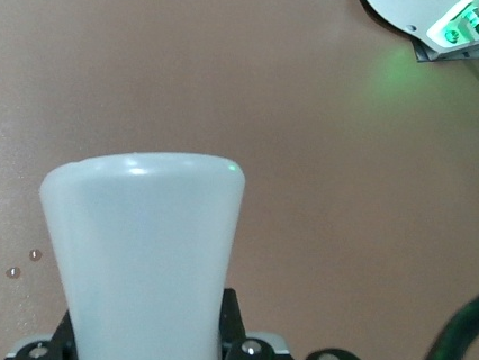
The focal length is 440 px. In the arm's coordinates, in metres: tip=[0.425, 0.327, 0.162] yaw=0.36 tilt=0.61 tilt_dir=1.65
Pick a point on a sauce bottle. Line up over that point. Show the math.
Sauce bottle: pixel (143, 272)
Spot straight below the gripper: (156, 309)
Gap right in the image ≈ -0.010 m
Gap up in the image ≈ 0.004 m
Image right, in the arm's axes = (cos(yaw), sin(yaw)) = (cos(0.36), sin(0.36)) = (0.936, 0.352)
Image up, in the arm's axes = (-sin(yaw), cos(yaw)) = (-0.352, 0.936)
Move = gap right · image right + gap up · image up = -0.010 · (0.936, 0.352) + 0.004 · (-0.352, 0.936) = (-0.011, 0.000) m
Target = tip + move = (0.425, 0.327) + (-0.011, 0.000) = (0.414, 0.327) m
Distance to move = √((-0.011)² + 0.000²) = 0.011 m
Lined up before the move (within 0.02 m)? 0.011 < 0.02, so yes
